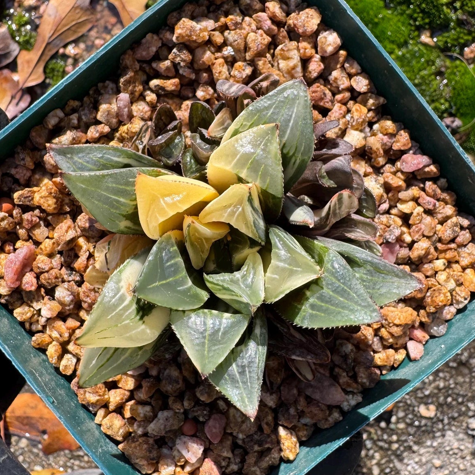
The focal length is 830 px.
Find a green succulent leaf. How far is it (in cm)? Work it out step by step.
Pixel: (289, 121)
Endpoints: (270, 92), (302, 173)
Span in pixels = sqrt((302 - 270)^2 + (173 - 92)^2) = 87 px
Real span: about 1.7 cm
Depth = focal length * real span / span in pixels = 830 * 1.7 / 87 = 16.2 cm
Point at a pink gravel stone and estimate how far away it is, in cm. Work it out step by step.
Pixel: (18, 265)
Endpoints: (7, 285), (32, 244)
Span in pixels = sqrt((32 - 7)^2 + (285 - 244)^2) = 48 px
Real span: about 1.1 cm
Depth = focal length * real span / span in pixels = 830 * 1.1 / 48 = 19.0 cm
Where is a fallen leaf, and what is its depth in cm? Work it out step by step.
Pixel: (38, 424)
Endpoints: (12, 404), (74, 450)
Span in pixels = sqrt((74 - 12)^2 + (450 - 404)^2) = 77 px
Real span: about 2.5 cm
Depth = focal length * real span / span in pixels = 830 * 2.5 / 77 = 26.9 cm
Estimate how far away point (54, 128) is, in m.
0.189
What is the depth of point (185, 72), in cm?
19.2
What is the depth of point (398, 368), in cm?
19.4
